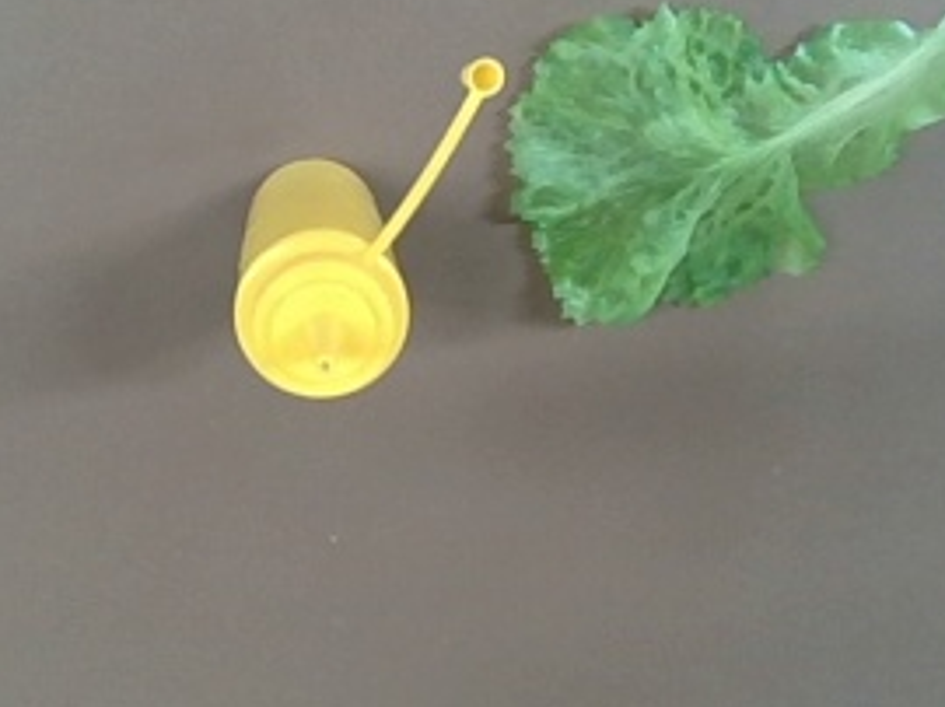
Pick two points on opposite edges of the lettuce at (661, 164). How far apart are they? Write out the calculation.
Real size: about 13.7 cm
Edges: (513, 170), (894, 157)
Size in the image = sqrt((894 - 513)^2 + (170 - 157)^2) = 381 px
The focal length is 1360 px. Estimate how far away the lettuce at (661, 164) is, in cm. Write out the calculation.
Distance from the camera = focal length * real size / size in the image = 1360 * 13.7 / 381 = 48.9 cm
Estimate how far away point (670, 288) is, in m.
0.515
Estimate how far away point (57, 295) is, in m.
0.507
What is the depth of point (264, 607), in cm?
54.7
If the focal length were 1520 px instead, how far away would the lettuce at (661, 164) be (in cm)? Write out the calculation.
Distance from the camera = focal length * real size / size in the image = 1520 * 13.7 / 381 = 54.7 cm
